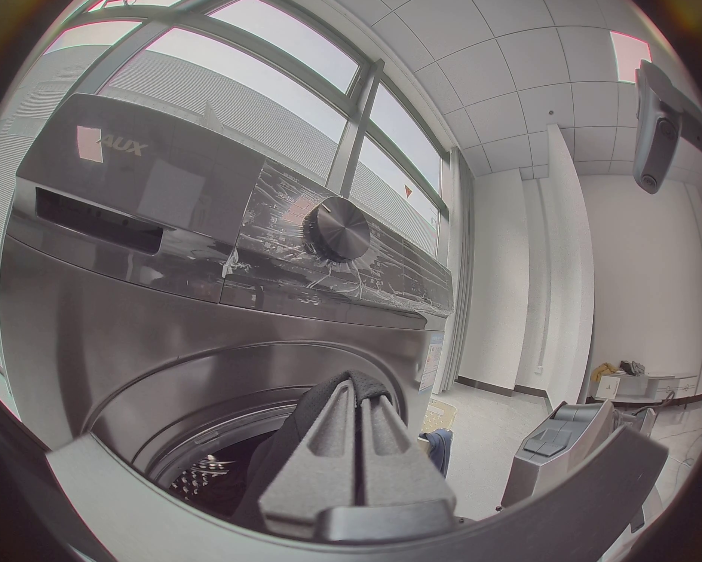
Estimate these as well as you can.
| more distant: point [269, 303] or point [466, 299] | Point [466, 299] |
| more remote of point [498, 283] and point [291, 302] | Point [498, 283] |
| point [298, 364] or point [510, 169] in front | Point [298, 364] |
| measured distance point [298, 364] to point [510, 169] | 3.24 m |
